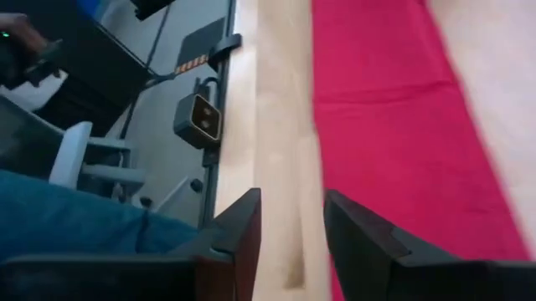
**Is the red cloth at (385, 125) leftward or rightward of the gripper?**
Pretty sure it's right.

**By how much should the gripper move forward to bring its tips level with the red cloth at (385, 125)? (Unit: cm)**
About 12 cm, forward only.

